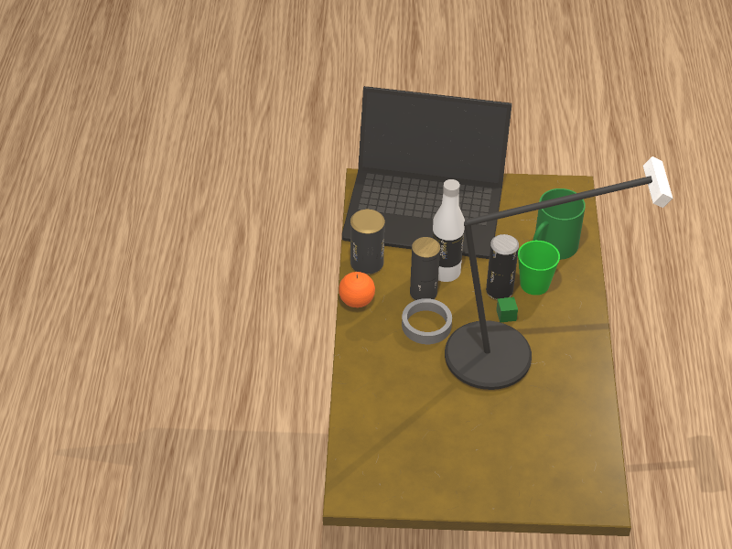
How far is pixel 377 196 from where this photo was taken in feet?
9.607

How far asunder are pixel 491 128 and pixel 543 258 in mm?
308

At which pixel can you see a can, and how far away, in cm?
(425, 268), 266.8 cm

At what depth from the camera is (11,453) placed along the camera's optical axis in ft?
10.620

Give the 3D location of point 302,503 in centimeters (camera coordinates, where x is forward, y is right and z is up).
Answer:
(315.0, -14.1, -50.8)

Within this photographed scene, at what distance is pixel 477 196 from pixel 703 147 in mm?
1285

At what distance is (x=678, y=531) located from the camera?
10.201 feet

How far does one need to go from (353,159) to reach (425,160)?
100.1 cm

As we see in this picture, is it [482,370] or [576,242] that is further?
[576,242]

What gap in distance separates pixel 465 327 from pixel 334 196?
1.226 m

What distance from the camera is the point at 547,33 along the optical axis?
170.72 inches

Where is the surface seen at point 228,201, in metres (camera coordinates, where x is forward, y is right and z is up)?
(3.813, -0.369, 0.195)

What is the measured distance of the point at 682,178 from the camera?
12.766 ft

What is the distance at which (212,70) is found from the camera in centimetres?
419.7

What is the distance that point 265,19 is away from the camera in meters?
4.371

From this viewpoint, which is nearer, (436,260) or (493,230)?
(436,260)

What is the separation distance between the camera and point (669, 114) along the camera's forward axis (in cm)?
407.7

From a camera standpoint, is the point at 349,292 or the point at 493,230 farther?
the point at 493,230
